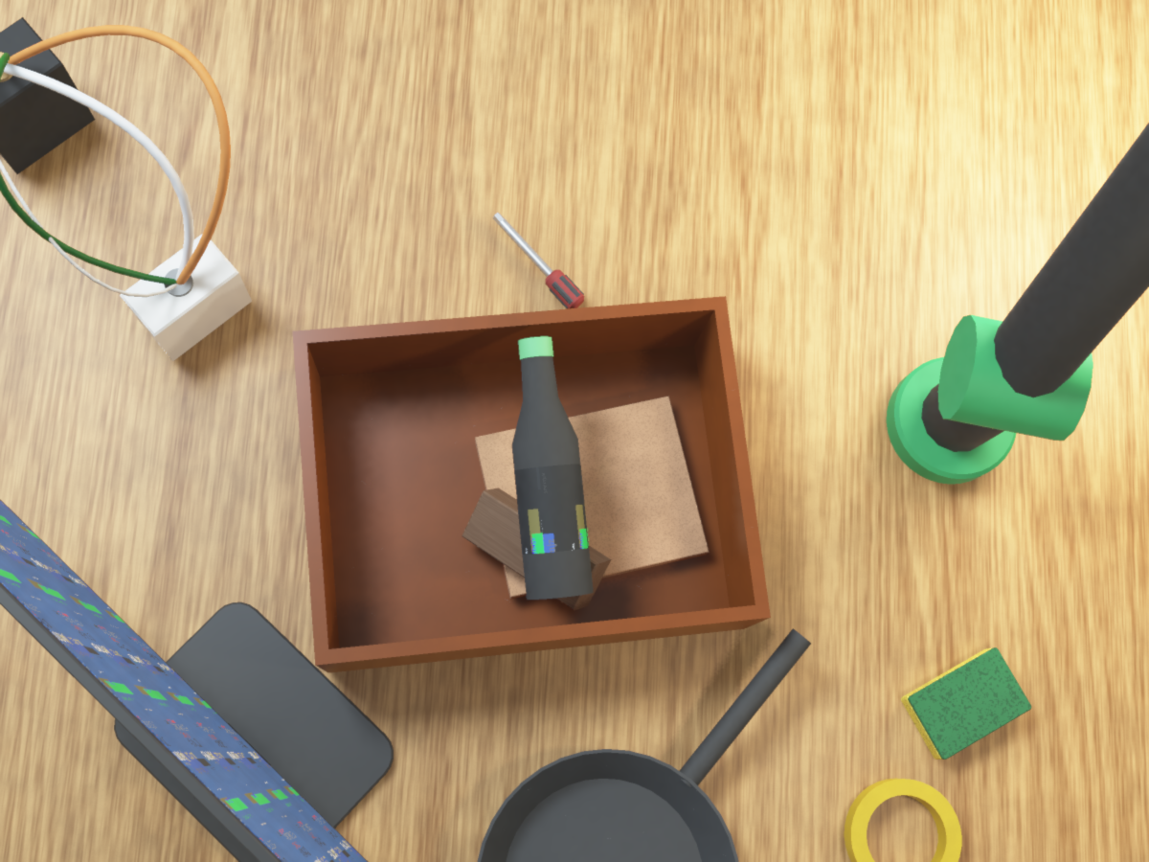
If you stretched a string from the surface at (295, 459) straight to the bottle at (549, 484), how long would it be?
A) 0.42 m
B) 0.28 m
B
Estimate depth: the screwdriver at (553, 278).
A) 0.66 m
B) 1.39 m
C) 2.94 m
B
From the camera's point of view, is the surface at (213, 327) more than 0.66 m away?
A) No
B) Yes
B
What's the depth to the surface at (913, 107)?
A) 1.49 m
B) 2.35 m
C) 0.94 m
A
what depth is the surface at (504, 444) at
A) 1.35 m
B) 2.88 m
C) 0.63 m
A
